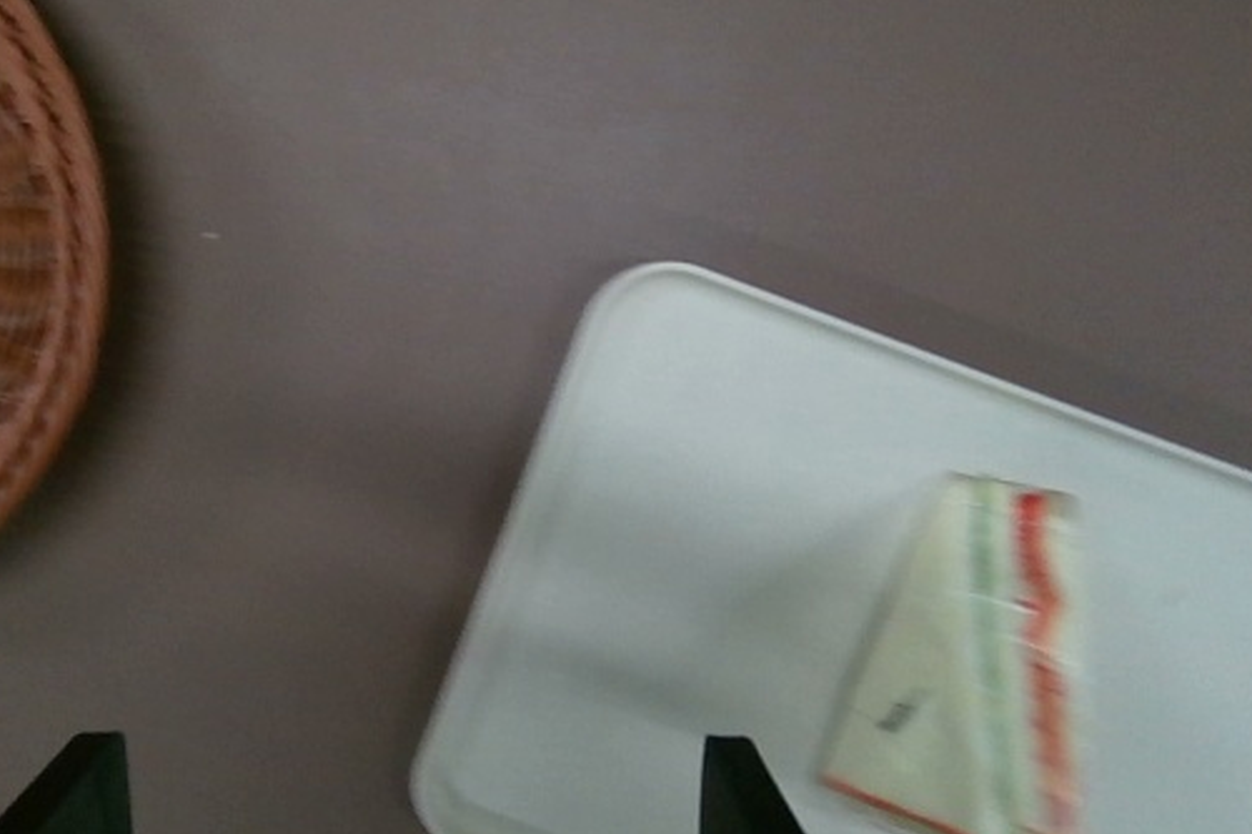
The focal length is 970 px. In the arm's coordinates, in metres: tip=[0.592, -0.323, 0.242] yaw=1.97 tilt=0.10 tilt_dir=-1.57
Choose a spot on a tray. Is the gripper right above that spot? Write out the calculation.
Tray: at (689, 572)
Spot straight below the gripper: (517, 492)
Error right in the picture ≈ 0.070 m
Error up in the picture ≈ -0.032 m
Picture right, in the arm's axes = (cos(yaw), sin(yaw)) = (cos(1.97), sin(1.97)) = (-0.389, 0.921)
Picture up, in the arm's axes = (-sin(yaw), cos(yaw)) = (-0.921, -0.389)
Move = error right × picture right + error up × picture up = 0.070 × (-0.389, 0.921) + (-0.032) × (-0.921, -0.389) = (0.002, 0.077) m
New position = tip + move = (0.592, -0.323) + (0.002, 0.077) = (0.594, -0.246) m
Length of the move = √(0.002² + 0.077²) = 0.077 m
Lined up (within 0.02 m)? 0.077 ≥ 0.02, so no
